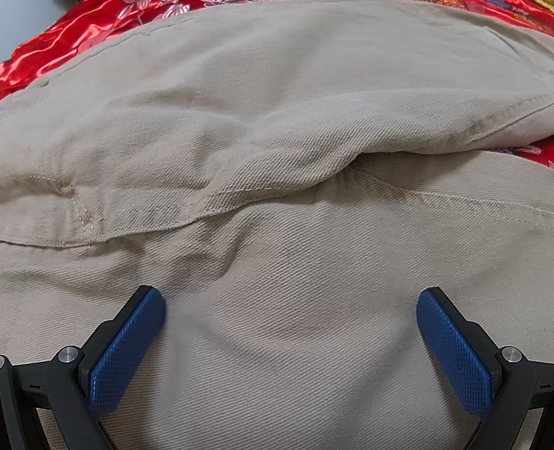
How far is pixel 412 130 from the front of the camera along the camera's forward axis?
109mm

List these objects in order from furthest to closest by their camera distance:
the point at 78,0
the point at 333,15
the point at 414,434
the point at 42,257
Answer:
the point at 78,0 > the point at 333,15 > the point at 42,257 > the point at 414,434

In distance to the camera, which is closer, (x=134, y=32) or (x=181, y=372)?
(x=181, y=372)

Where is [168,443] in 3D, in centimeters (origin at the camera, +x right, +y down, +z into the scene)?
(-3.3, 6.7, 6.8)

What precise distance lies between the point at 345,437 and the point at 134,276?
8.9 cm

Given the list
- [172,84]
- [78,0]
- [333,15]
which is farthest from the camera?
[78,0]

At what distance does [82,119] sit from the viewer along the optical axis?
122 millimetres

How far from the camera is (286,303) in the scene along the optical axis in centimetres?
9.2

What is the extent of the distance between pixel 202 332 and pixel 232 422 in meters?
0.03

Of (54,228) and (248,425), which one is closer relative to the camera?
(248,425)

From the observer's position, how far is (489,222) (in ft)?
0.34

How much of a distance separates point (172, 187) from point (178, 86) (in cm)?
6.8

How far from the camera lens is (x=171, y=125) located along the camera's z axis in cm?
12.2

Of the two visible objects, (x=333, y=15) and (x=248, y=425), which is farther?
(x=333, y=15)

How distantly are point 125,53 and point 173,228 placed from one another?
174mm

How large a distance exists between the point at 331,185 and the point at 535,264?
9.6cm

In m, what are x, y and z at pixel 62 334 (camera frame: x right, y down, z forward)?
(-0.081, 0.043, 0.085)

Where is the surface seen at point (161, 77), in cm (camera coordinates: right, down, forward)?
(-7.4, -9.1, 16.0)

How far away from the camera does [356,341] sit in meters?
0.09

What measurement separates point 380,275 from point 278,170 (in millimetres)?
51

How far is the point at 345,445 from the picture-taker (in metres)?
0.07

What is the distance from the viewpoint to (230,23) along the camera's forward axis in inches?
7.61

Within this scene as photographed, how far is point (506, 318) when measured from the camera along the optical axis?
8.1 cm
